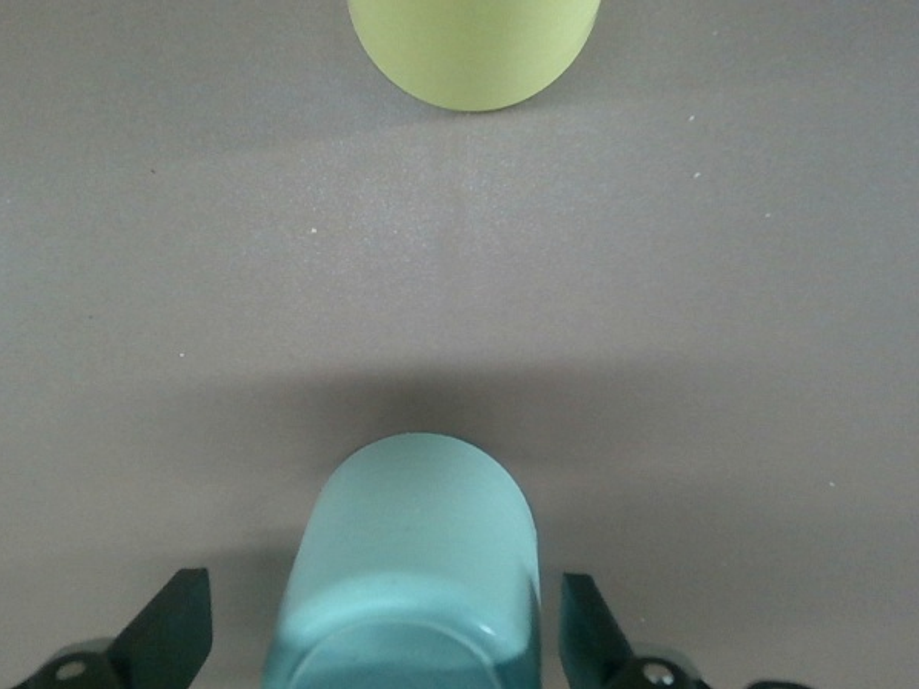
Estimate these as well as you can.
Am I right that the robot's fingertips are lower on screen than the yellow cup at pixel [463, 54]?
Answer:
yes
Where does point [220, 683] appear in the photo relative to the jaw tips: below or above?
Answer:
below
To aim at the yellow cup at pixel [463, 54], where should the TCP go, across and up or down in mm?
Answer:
19 millimeters right, 140 millimeters up
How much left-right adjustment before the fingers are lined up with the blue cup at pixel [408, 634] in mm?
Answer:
6 millimeters right
